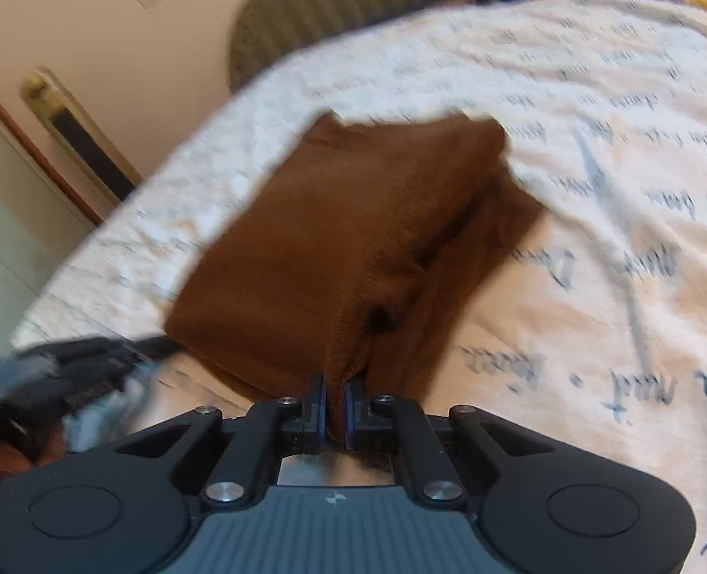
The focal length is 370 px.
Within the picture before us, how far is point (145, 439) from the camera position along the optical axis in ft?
0.226

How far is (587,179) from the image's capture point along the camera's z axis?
0.617 ft

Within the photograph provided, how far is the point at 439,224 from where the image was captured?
15.4 cm

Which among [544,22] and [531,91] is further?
[544,22]

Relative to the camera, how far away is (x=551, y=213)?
0.613 feet

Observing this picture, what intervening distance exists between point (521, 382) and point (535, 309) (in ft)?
0.124

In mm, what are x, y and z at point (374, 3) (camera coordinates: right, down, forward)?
(82, -946, 964)

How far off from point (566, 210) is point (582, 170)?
0.142 ft

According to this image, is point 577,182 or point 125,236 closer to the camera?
point 577,182

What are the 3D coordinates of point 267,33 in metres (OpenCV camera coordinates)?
(-0.264, -0.819, 0.966)

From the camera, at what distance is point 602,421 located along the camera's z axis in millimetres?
115

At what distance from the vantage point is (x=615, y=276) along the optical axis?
0.472 feet

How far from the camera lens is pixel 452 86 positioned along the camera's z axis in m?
0.356

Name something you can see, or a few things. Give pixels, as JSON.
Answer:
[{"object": "door", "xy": [3, 173]}]

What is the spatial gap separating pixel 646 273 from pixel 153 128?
1357 millimetres

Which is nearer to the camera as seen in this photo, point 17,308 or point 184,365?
point 184,365

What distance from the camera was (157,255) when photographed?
15.84 inches

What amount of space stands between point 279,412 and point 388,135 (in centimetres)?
23.6
